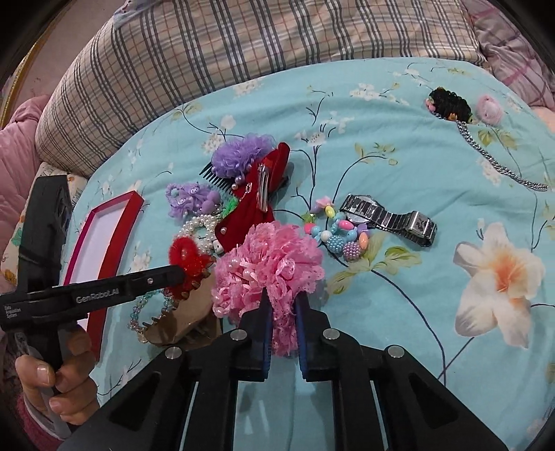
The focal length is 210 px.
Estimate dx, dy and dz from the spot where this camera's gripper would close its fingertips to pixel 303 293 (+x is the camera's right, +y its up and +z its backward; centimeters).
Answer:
(1.0, 0.9, 2.6)

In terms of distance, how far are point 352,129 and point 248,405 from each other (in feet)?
0.954

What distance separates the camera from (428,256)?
13.0 centimetres

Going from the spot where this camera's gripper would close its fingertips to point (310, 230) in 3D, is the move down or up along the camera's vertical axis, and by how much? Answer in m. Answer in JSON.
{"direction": "up", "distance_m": 0.043}

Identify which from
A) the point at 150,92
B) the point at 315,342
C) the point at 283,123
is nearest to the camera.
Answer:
the point at 315,342

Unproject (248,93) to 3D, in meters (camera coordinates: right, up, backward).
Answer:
(-0.062, 0.272, -0.334)

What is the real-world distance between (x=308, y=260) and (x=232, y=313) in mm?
59

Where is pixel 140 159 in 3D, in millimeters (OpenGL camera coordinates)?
(-301, 168, -364)

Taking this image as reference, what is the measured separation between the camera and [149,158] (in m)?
0.354

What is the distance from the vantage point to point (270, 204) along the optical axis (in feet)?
0.737

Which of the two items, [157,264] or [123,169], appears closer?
[157,264]

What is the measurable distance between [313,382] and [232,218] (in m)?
0.159

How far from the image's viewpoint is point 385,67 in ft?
0.861

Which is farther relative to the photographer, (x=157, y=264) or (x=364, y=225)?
(x=157, y=264)

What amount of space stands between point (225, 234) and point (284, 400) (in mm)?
158

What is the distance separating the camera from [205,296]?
6.97 inches

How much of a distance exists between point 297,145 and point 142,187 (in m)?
0.296

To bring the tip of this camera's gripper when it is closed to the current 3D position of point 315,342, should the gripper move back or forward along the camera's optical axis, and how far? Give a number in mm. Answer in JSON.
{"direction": "back", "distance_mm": 56}

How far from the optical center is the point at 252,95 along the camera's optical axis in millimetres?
326

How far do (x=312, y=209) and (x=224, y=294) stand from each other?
0.109 meters

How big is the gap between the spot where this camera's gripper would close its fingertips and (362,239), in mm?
74

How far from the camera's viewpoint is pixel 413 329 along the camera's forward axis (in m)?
0.109

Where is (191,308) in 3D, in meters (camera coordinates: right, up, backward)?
(-0.080, -0.062, -0.171)

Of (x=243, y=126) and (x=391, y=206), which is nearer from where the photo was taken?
(x=391, y=206)

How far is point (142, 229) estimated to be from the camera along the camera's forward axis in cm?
28.1

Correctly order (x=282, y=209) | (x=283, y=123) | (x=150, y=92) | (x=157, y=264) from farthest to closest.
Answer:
(x=150, y=92) → (x=283, y=123) → (x=157, y=264) → (x=282, y=209)

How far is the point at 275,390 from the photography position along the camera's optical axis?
12.0 cm
